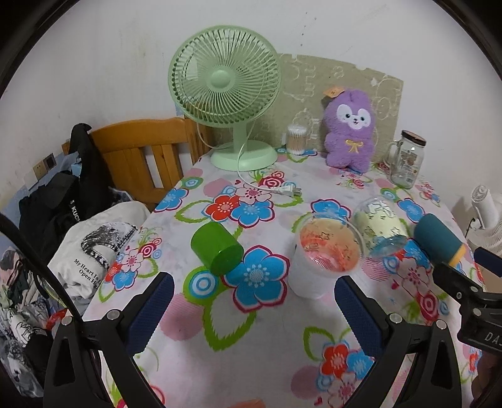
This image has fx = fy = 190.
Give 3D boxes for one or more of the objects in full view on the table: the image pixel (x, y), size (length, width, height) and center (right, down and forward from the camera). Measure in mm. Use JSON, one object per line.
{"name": "green cup", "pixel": [216, 248], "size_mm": [48, 46, 49], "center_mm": [-42, 59, 228]}

